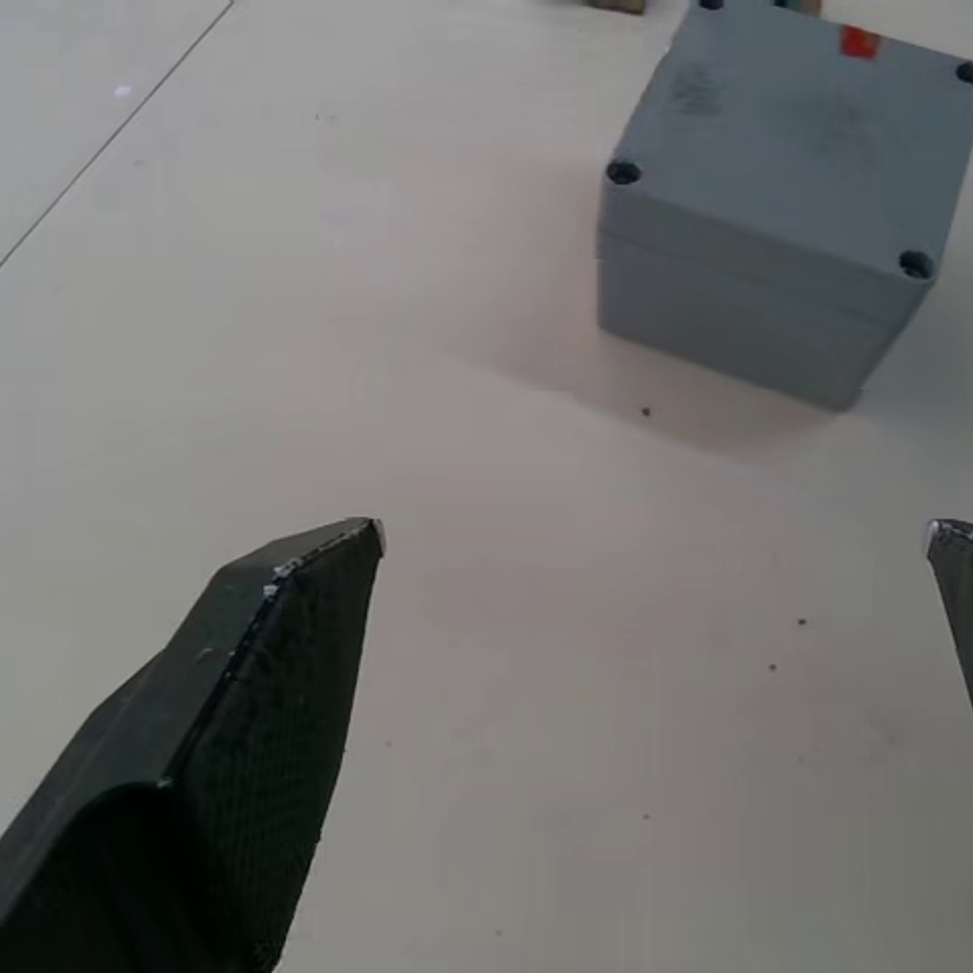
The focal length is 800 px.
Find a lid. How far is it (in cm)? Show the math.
Pixel: (801, 142)
Edge pixels: (639, 105), (956, 199)
Span in the image = sqrt((956 - 639)^2 + (199 - 105)^2) = 331 px
True span: about 7.6 cm
Depth = focal length * true span / span in the image = 800 * 7.6 / 331 = 18.4 cm
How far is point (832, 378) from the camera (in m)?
0.207
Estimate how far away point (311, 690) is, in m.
0.075
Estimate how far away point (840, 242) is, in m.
0.172
